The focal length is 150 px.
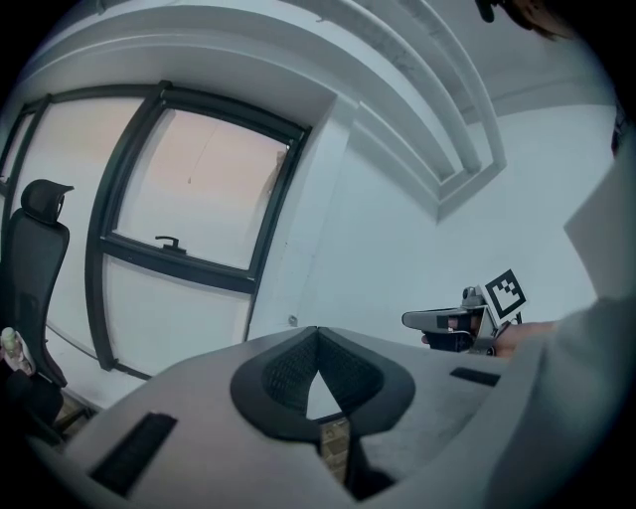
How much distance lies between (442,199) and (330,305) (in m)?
1.174

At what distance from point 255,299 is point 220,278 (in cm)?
19.7

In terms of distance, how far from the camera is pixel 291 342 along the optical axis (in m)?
0.083

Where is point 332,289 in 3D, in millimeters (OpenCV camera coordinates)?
(62, 145, 596)

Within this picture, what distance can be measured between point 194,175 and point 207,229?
27.9 centimetres

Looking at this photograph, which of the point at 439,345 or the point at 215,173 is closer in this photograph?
the point at 439,345

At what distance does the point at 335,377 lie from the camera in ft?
0.270

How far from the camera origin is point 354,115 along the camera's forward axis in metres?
0.511

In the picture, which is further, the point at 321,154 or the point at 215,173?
the point at 215,173

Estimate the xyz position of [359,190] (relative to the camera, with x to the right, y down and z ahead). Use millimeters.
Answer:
(181, -276, 607)

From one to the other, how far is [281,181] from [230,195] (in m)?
0.265

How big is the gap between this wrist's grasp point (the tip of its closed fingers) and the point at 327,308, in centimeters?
51.6

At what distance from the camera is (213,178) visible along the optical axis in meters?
0.602

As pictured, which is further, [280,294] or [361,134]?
[361,134]

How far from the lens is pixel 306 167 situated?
0.508m

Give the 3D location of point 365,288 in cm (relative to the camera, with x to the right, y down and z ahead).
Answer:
(22.5, 16.3, 67.5)

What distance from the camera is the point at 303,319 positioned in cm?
55.2

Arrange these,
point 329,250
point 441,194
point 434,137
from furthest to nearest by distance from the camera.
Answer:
point 441,194 > point 434,137 > point 329,250

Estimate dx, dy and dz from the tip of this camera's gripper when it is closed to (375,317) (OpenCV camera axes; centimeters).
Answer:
(29.9, 28.3, 62.2)

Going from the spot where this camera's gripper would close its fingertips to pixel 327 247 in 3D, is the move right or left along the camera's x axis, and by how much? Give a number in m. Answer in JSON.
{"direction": "right", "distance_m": 0.031}

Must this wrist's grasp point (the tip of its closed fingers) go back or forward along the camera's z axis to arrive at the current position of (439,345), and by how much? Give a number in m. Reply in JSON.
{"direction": "forward", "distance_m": 0.080}

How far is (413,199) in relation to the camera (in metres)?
0.793

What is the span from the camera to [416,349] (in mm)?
66

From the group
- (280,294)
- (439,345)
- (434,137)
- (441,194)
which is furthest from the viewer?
(441,194)

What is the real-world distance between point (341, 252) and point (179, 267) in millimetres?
731

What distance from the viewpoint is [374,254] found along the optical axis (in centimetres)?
67.7

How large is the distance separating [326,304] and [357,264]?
0.215m
